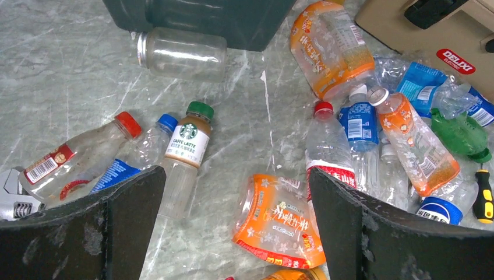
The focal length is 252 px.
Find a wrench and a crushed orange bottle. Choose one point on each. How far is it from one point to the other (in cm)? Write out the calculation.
Wrench: pixel (14, 198), depth: about 32.1 cm
Crushed orange bottle: pixel (279, 222), depth: about 34.9 cm
Gap across the image: about 34.8 cm
Depth gap = 34.9 - 32.1 = 2.8 cm
Straight-line distance = sqrt(gap across the image^2 + depth gap^2) = sqrt(34.8^2 + 2.8^2) = 34.9 cm
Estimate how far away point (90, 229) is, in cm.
7.9
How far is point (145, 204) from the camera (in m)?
0.122
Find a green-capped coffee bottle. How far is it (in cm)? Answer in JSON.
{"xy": [187, 145], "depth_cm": 34.6}
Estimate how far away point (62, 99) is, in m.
0.375
